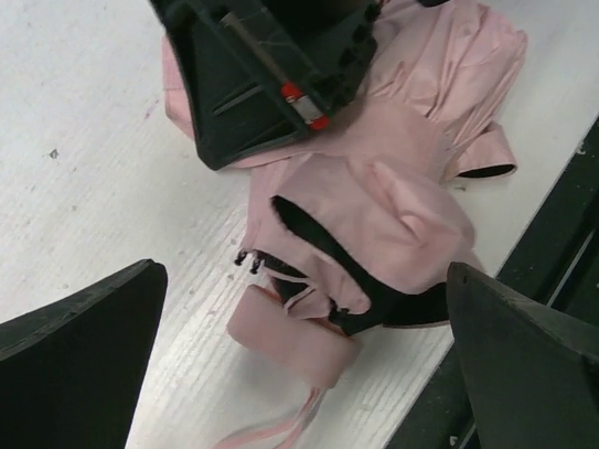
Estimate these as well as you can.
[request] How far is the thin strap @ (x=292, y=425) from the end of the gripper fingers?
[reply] approx. 4.5 inches
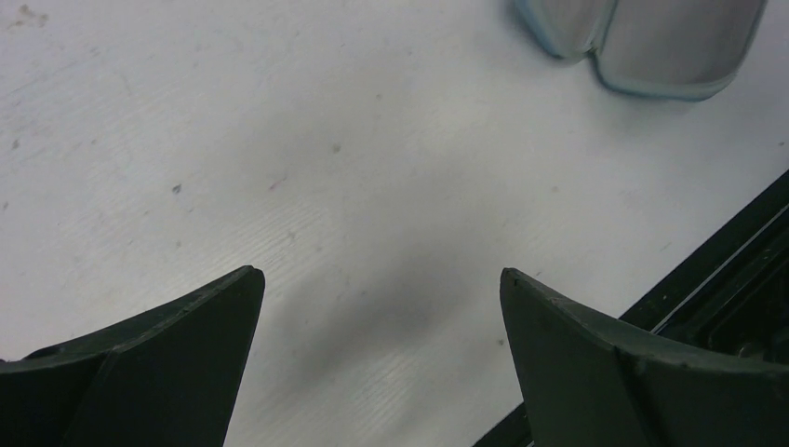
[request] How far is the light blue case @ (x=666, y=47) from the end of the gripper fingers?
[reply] approx. 10.2 inches
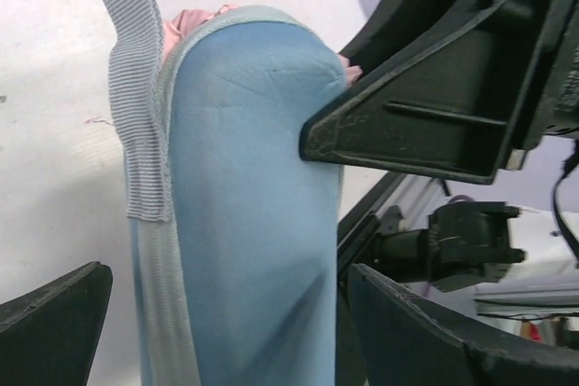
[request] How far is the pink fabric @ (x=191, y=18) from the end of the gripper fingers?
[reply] approx. 3.4 inches
